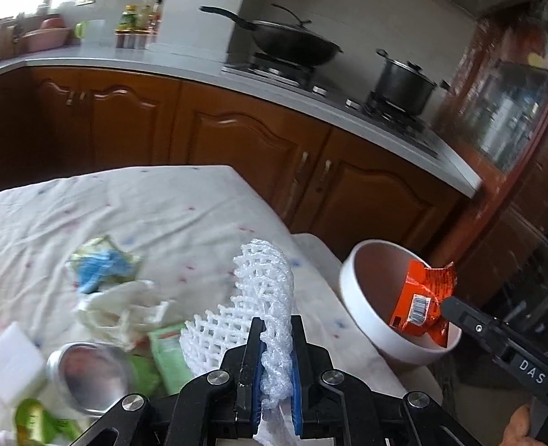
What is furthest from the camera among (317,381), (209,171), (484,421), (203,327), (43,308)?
(484,421)

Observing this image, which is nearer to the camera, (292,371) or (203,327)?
(292,371)

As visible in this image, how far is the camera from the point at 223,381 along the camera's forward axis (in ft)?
0.226

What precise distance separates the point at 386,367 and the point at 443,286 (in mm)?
135

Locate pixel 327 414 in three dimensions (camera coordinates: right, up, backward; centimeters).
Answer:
(1.4, -4.9, -6.0)

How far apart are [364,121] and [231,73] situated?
0.417 meters

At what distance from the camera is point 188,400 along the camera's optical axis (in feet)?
0.193

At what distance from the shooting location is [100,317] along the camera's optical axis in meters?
0.176

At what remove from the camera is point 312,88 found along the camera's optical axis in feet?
2.742

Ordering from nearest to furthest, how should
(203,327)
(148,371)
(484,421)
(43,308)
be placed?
1. (203,327)
2. (148,371)
3. (43,308)
4. (484,421)

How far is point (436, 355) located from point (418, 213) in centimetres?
62.2

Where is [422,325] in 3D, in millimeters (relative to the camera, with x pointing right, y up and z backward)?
(116, -77, -185)

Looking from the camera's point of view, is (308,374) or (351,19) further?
(351,19)

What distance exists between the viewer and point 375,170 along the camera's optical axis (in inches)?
30.02

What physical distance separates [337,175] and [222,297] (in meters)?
0.615

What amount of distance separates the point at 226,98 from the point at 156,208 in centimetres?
50.9

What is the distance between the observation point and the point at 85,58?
28.07 inches

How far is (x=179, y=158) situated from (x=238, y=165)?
208 mm

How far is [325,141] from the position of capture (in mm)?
750

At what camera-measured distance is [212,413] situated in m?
0.059

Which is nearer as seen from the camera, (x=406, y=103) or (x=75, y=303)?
(x=75, y=303)

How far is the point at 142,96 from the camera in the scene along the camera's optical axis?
771mm

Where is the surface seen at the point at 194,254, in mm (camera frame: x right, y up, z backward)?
(-93, -35, -314)
